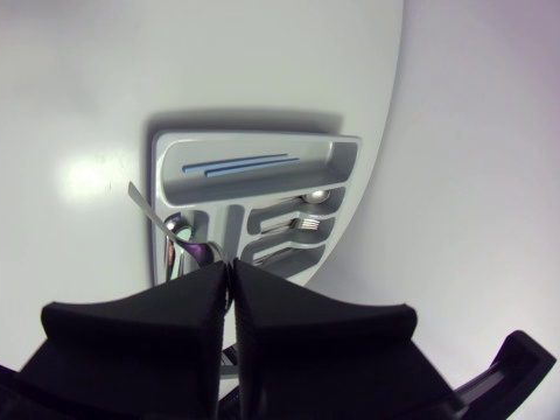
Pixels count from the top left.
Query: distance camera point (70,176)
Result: 20.4 cm
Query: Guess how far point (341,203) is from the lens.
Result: 50.3 cm
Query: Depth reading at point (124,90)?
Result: 20.6 cm
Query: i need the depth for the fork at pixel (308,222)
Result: 52.6 cm
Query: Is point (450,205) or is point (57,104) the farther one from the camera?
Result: point (450,205)
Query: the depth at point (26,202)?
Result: 17.6 cm
